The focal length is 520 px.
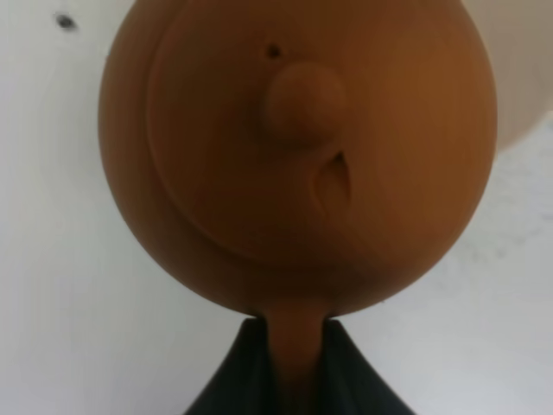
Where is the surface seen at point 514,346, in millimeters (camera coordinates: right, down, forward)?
(108, 64, 241)

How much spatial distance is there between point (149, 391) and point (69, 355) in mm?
47

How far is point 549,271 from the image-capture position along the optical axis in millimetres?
240

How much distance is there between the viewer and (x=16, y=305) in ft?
0.93

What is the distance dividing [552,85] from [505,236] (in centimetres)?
6.9

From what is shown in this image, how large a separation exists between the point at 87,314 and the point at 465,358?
18.9 cm

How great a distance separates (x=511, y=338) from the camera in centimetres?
24.2

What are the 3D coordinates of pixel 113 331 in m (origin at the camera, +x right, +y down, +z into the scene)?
(-0.083, 0.065, 0.272)

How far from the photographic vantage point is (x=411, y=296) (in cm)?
25.1

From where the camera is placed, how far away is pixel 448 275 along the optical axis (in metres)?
0.25

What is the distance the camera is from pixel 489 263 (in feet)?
0.80

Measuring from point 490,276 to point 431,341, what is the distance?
0.134 ft

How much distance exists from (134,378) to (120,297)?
4.1cm

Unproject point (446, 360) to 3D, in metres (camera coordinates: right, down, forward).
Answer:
(0.079, 0.072, 0.247)

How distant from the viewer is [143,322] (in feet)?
0.89

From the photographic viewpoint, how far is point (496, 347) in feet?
0.80

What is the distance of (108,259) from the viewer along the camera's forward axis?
10.91 inches

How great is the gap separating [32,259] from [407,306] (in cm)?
19.7
